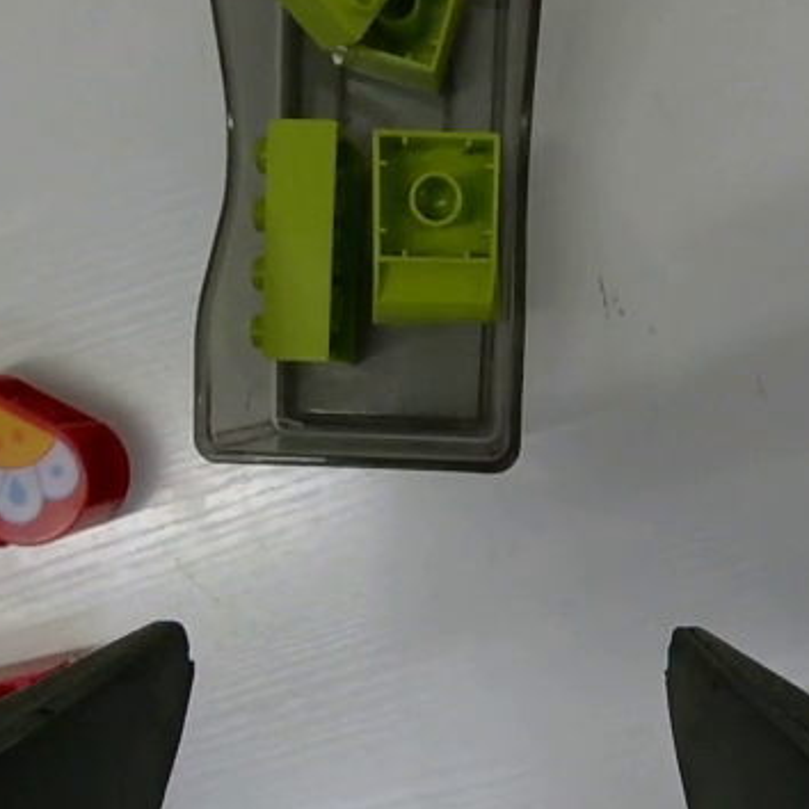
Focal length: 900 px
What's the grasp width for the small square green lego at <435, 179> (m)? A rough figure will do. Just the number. 0.03
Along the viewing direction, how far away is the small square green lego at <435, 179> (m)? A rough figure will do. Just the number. 0.23
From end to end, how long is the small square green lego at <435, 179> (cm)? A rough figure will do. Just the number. 5
